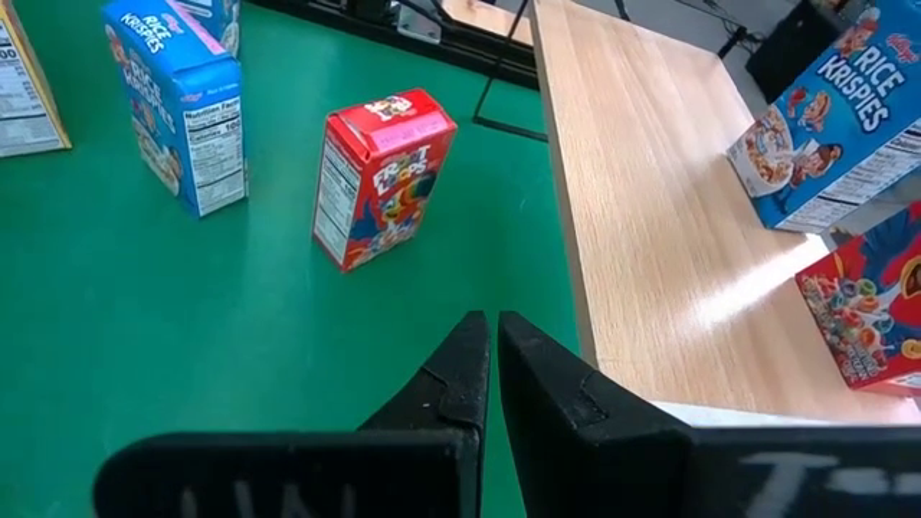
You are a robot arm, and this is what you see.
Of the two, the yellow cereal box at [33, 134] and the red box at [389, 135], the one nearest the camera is the red box.
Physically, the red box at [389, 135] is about 13.0 centimetres in length.
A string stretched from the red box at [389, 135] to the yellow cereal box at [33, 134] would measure 25.1 centimetres.
